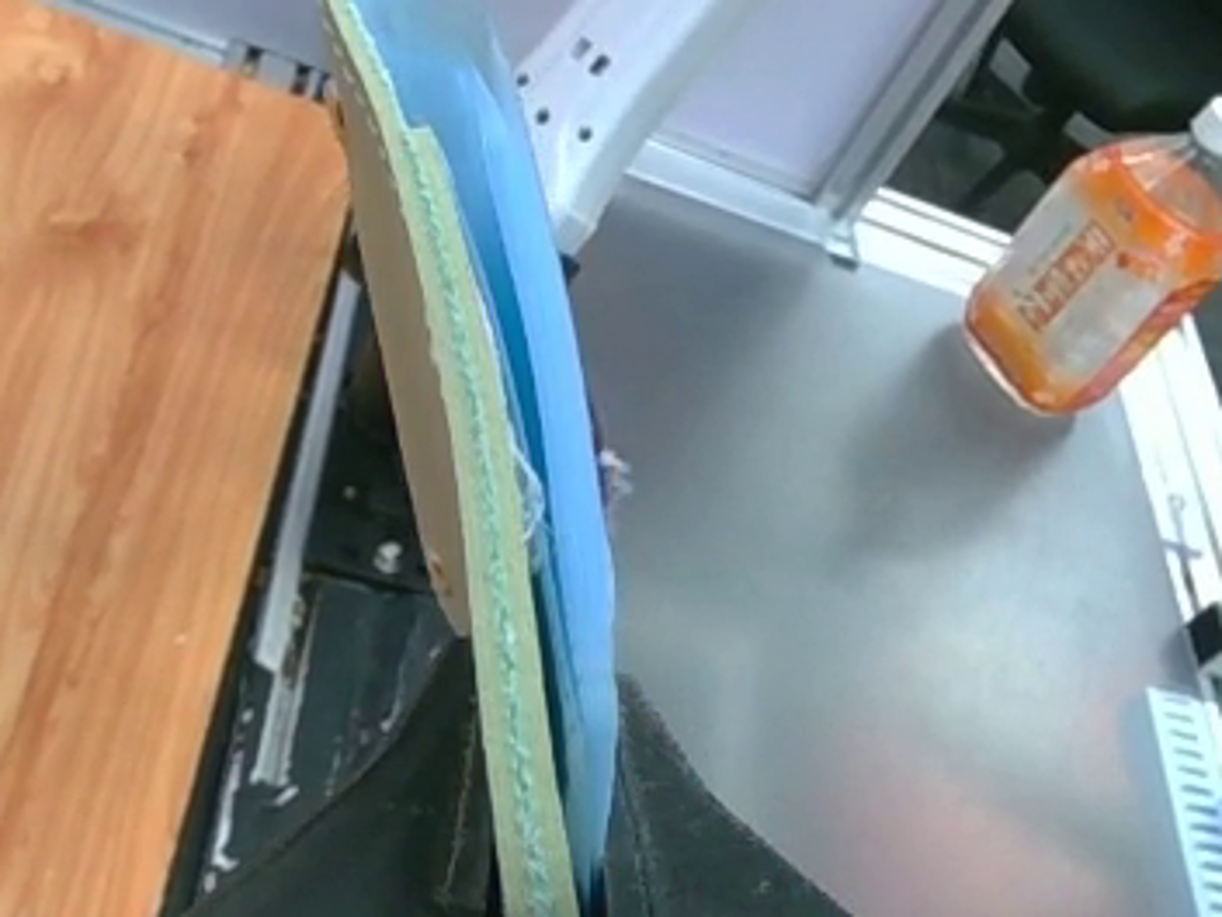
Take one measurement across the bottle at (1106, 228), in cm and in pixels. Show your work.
Real size ≈ 10.3 cm
Opposite edges: (1059, 181), (1189, 311)
Size in pixels = √((1189 − 1059)² + (311 − 181)²) = 184 px
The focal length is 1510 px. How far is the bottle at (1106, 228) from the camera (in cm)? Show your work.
Distance = focal length × real size ÷ size in pixels = 1510 × 10.3 ÷ 184 = 84.5 cm
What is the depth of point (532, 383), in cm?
9.8
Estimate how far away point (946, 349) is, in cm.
93.3
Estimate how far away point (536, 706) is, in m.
0.095
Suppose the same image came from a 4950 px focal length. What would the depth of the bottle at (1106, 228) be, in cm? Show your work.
Distance = focal length × real size ÷ size in pixels = 4950 × 10.3 ÷ 184 = 277.1 cm
